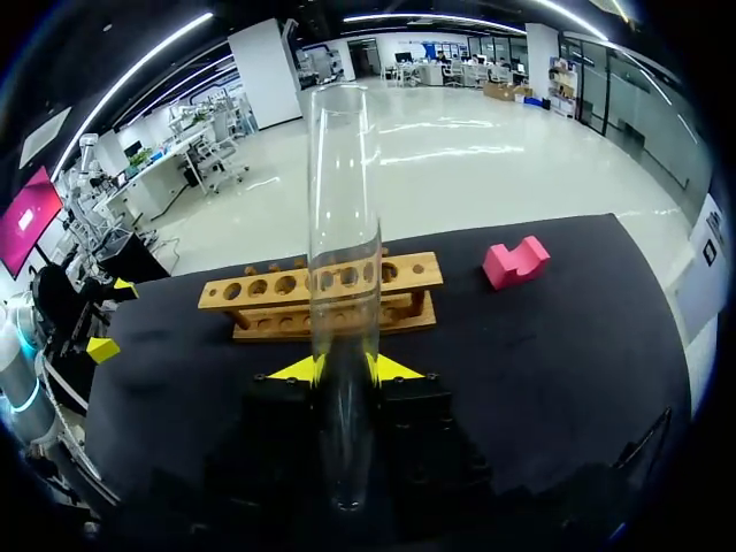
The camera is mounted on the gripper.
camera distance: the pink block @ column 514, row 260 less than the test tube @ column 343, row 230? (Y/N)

N.

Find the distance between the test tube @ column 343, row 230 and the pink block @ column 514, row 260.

I'd say 0.25 meters.

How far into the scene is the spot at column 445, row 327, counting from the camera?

0.24 meters or so.

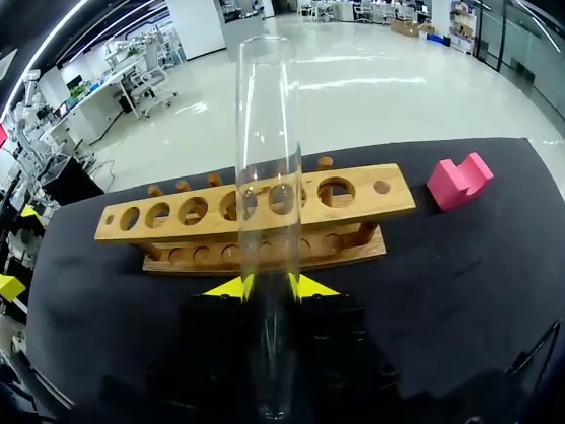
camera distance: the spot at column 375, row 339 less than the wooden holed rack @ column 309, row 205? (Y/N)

N.

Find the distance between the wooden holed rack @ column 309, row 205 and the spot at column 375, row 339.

I'd say 0.13 meters.

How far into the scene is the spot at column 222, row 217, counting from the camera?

0.12 meters or so.

